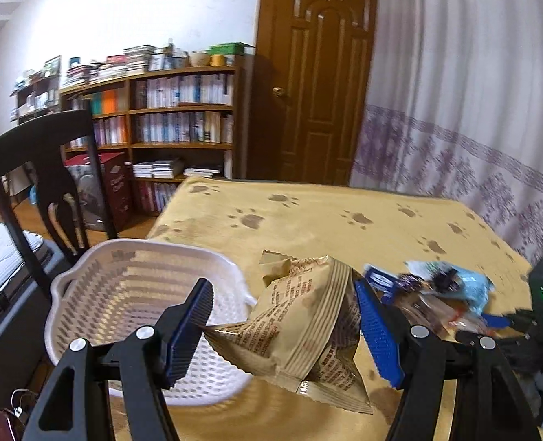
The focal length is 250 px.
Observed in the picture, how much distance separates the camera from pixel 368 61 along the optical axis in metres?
1.424

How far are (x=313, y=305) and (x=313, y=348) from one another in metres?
0.018

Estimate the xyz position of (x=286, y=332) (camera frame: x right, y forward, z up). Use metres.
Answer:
(0.006, 0.093, -0.044)

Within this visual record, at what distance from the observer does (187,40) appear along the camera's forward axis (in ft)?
4.592

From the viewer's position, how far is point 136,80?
139.6 centimetres

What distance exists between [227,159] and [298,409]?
1.632m

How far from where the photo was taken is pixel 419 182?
1.095 m

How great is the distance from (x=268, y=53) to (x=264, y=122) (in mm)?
514

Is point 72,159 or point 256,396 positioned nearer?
point 256,396

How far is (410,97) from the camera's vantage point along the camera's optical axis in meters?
1.086

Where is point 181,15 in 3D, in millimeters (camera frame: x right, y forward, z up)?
(-684, 1298, 1505)

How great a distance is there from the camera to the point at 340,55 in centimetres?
143.0

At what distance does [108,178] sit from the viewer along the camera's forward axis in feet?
4.785

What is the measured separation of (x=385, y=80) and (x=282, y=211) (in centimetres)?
125.9

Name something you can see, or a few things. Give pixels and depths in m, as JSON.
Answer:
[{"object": "gold packet", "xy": [308, 331], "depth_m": 0.092}, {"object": "white basket", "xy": [128, 278], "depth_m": 0.236}]

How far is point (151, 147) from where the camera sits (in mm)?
1609

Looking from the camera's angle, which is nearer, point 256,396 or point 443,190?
point 256,396

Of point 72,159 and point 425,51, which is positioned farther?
point 72,159
